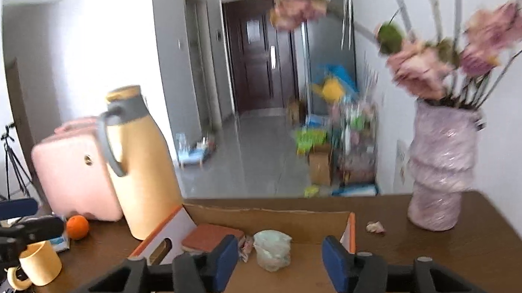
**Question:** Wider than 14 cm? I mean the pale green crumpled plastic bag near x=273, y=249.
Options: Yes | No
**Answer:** No

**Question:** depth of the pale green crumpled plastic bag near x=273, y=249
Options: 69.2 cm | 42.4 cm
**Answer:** 42.4 cm

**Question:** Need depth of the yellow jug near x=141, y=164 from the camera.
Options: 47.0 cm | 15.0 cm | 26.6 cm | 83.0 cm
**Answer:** 47.0 cm

